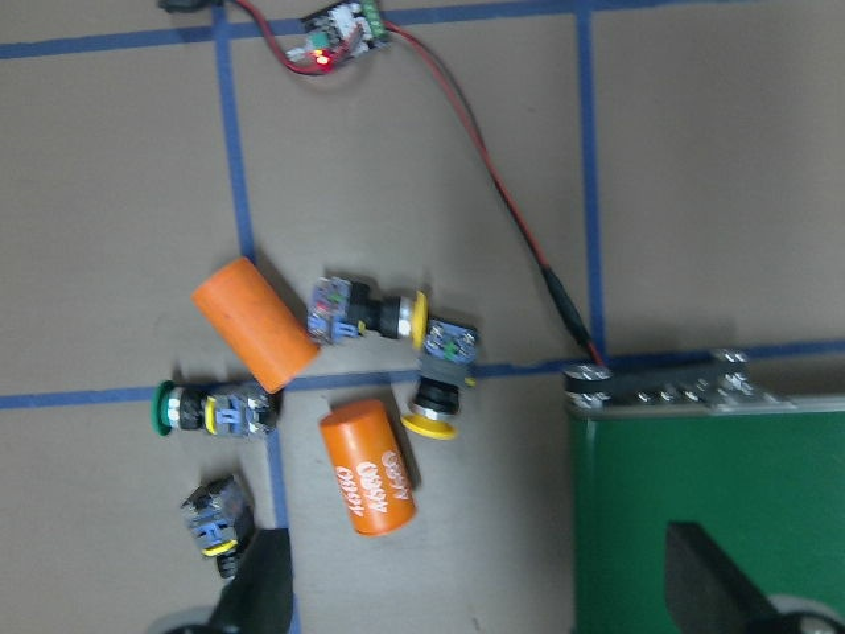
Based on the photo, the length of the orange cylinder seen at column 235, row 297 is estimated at 0.081 m.
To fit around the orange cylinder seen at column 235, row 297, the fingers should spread 0.043 m.
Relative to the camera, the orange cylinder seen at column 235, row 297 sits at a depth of 0.388 m.
